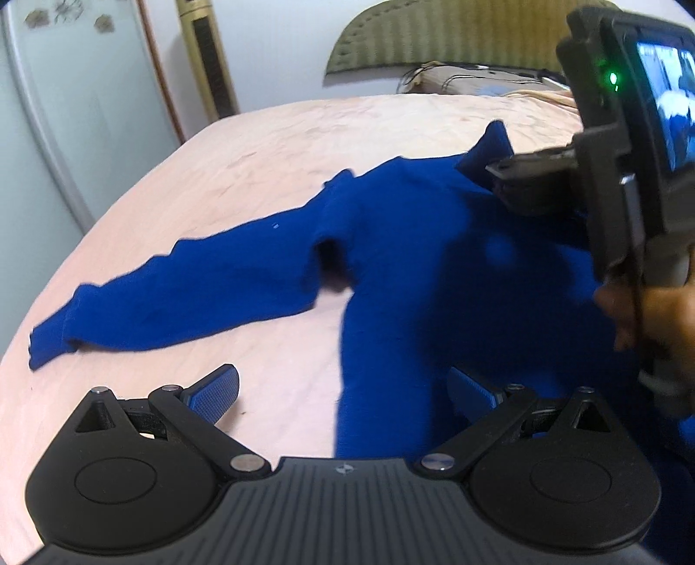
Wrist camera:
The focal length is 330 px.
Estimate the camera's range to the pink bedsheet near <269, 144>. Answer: Approx. 43.8 centimetres.
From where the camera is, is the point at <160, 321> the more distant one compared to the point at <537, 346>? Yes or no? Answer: Yes.
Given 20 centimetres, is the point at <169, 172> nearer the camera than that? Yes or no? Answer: No.
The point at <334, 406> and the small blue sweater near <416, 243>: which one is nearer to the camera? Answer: The point at <334, 406>.
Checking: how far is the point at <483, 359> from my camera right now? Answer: Approx. 15.4 centimetres.
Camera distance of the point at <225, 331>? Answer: Approx. 19.7 centimetres.
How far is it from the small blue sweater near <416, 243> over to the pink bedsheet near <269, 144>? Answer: Approx. 32.4 centimetres.
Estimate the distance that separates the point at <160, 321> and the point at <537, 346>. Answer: Approx. 24.3 centimetres.
